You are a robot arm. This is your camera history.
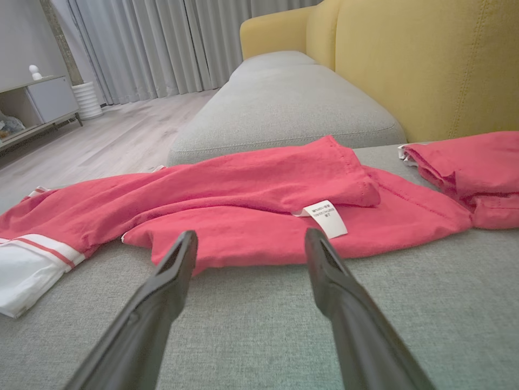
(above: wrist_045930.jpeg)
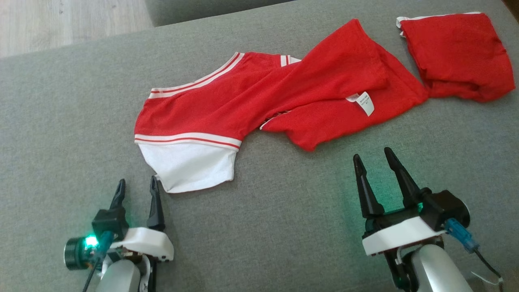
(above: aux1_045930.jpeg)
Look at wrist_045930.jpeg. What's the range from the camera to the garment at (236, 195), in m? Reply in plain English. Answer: The camera sees the garment at (236, 195) at a depth of 0.24 meters.
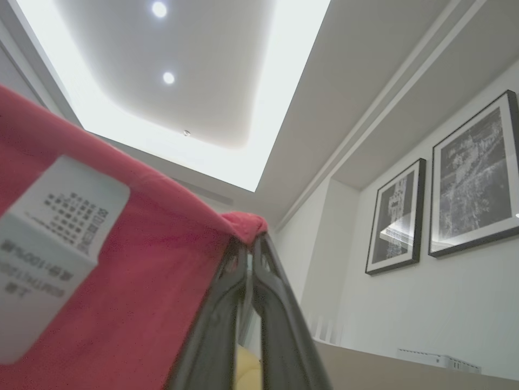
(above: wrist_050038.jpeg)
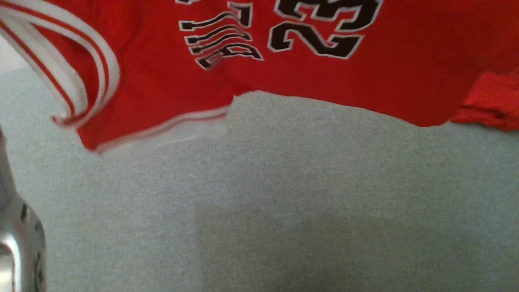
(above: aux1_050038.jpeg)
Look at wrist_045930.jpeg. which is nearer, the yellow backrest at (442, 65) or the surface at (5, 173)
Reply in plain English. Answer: Of the yellow backrest at (442, 65) and the surface at (5, 173), nearest the camera position is the yellow backrest at (442, 65).
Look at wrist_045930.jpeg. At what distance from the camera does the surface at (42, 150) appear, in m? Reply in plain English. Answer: The depth at the surface at (42, 150) is 2.14 meters.
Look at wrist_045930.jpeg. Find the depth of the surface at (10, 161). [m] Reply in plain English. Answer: Relative to the camera, the surface at (10, 161) sits at a depth of 1.99 meters.
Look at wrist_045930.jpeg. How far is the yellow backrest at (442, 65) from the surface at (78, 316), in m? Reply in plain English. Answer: Measured point to point, the yellow backrest at (442, 65) and the surface at (78, 316) are 0.65 meters apart.
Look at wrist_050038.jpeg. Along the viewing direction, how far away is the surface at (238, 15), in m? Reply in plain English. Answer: The camera is separated from the surface at (238, 15) by 1.81 meters.
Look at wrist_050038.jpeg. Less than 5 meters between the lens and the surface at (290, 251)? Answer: Yes.
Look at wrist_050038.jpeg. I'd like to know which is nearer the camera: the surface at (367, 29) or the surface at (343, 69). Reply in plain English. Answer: Between the surface at (343, 69) and the surface at (367, 29), the nearer to the camera turns out to be the surface at (367, 29).
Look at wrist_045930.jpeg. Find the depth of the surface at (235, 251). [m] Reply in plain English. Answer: Along the camera's viewing axis, the surface at (235, 251) is 0.18 meters out.
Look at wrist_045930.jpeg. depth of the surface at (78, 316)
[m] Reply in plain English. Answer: The range from the camera to the surface at (78, 316) is 0.18 meters.
